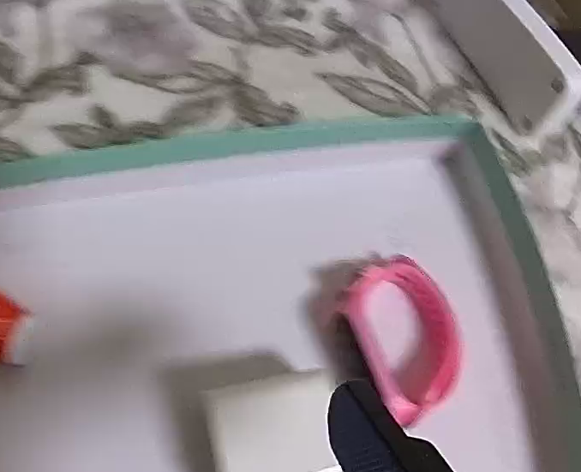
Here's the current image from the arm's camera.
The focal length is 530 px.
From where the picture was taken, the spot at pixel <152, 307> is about 0.195 m away.
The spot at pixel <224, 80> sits 0.255 m from the camera.
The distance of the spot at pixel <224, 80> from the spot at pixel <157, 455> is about 0.178 m.
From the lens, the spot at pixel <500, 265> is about 0.232 m away.
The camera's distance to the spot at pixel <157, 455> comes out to 0.172 m.
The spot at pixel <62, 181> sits 0.196 m from the camera.
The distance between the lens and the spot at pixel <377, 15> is 0.301 m.
